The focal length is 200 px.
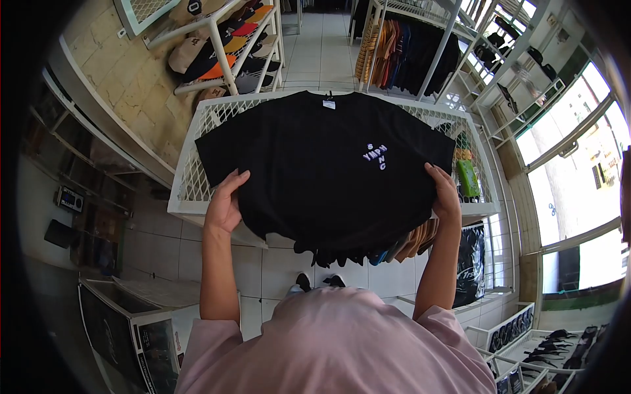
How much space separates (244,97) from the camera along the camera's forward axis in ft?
1.825

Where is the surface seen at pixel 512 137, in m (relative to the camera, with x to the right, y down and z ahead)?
(2.229, -0.705, 1.568)

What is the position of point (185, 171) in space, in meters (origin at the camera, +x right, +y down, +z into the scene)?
(-0.395, -0.068, 0.462)

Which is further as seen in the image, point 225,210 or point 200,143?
point 200,143

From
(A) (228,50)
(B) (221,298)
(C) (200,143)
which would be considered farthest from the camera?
(A) (228,50)

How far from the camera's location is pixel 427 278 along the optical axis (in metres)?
0.377

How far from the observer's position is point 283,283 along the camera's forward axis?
1379 mm

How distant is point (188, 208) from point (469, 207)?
0.774m

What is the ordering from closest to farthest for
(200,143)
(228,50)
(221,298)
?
(221,298) < (200,143) < (228,50)

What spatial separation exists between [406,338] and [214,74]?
0.919 meters

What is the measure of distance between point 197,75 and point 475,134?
1.035 meters

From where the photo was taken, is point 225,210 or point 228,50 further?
point 228,50

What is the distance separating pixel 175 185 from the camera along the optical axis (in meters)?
0.443

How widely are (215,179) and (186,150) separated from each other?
0.168 metres

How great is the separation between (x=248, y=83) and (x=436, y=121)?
0.914 meters

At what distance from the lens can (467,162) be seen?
47.1 centimetres

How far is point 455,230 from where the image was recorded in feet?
1.174

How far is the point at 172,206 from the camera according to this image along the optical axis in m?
0.421

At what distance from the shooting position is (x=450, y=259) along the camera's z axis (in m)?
0.356

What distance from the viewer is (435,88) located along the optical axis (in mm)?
1625

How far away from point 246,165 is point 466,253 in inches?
40.83

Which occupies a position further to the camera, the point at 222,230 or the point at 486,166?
the point at 486,166

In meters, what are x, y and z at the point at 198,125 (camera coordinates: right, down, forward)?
(-0.399, -0.219, 0.509)
